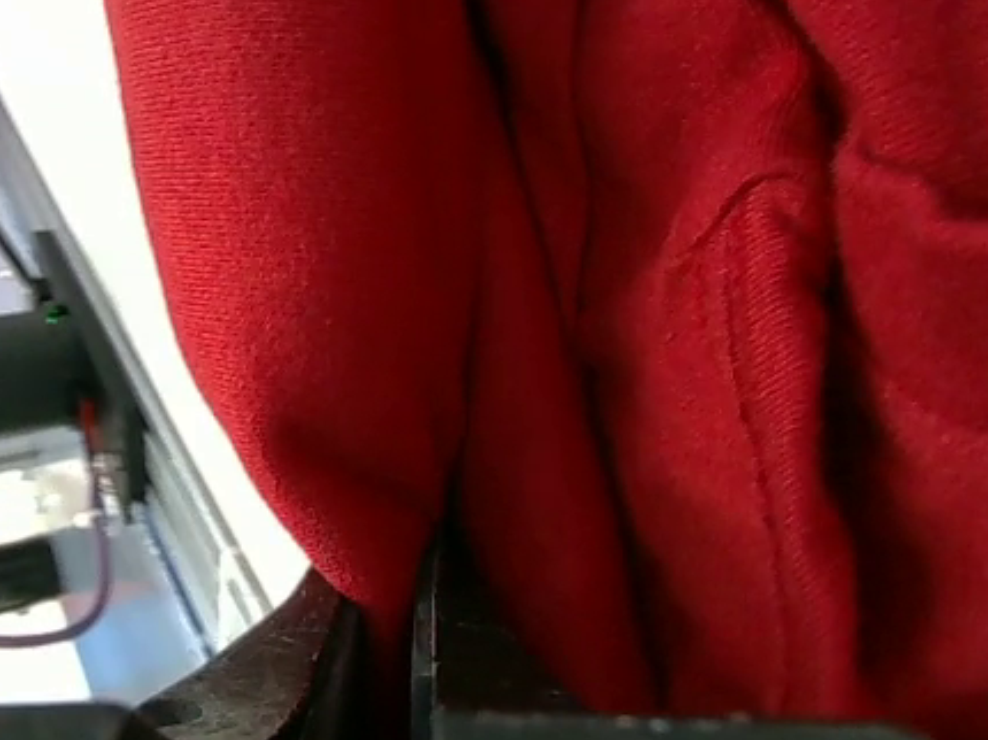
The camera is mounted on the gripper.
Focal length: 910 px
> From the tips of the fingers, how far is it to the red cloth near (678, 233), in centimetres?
Something like 7.4 cm.
